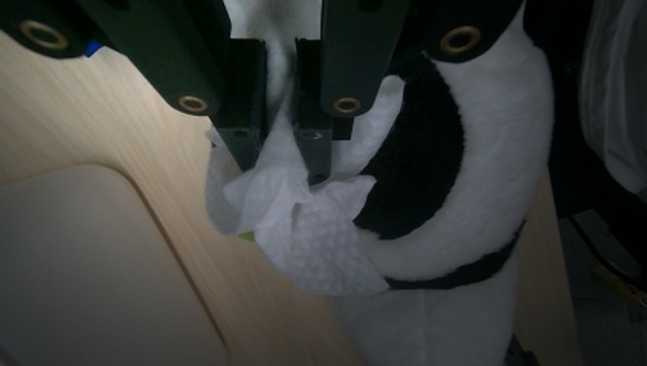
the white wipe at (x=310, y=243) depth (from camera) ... 122mm.
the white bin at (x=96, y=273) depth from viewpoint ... 205mm.
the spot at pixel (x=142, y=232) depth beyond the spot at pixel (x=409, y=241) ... 106mm.
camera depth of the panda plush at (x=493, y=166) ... 134mm.
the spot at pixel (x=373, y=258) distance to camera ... 158mm.
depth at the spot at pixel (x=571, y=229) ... 1026mm.
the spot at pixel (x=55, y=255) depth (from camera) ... 183mm.
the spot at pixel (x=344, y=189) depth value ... 114mm.
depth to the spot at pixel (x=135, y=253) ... 241mm.
